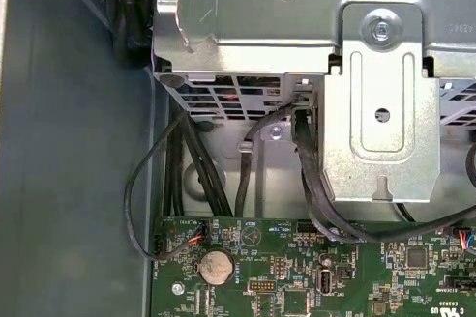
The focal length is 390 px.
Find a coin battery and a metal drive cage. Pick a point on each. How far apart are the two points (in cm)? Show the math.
Coin battery: pixel (217, 265), depth ≈ 23.0 cm
Metal drive cage: pixel (380, 100), depth ≈ 15.8 cm
Gap in the image plane ≈ 11.3 cm
Depth gap = 23.0 - 15.8 = 7.2 cm
Total distance = √(gap in the image plane² + depth gap²) = √(11.3² + 7.2²) = 13.4 cm
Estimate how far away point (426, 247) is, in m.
0.236
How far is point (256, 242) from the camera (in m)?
0.237
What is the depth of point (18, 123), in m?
0.112
